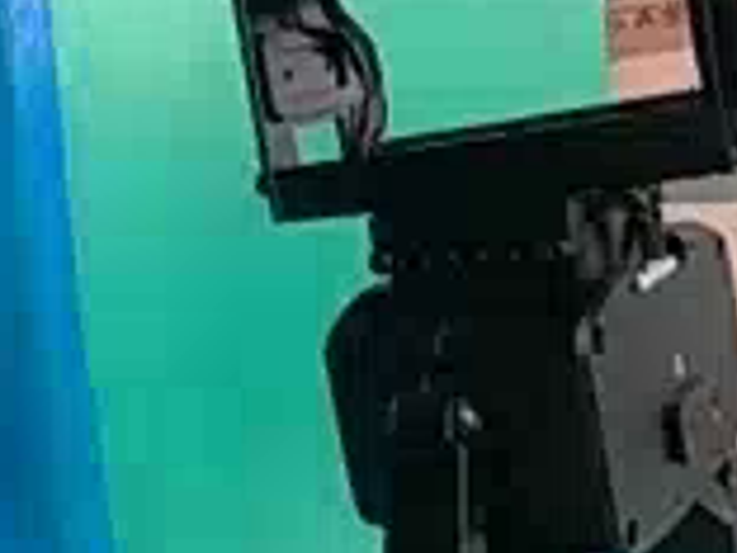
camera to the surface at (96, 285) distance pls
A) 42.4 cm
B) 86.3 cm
A) 42.4 cm
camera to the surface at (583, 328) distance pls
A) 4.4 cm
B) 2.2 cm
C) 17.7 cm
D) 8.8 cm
C) 17.7 cm
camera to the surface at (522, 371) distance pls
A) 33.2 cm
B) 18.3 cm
B) 18.3 cm
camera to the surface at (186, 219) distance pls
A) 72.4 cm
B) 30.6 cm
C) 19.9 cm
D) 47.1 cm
D) 47.1 cm
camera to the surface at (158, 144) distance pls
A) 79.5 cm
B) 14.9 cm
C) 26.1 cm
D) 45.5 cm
D) 45.5 cm
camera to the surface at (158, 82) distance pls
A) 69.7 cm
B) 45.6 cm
B) 45.6 cm
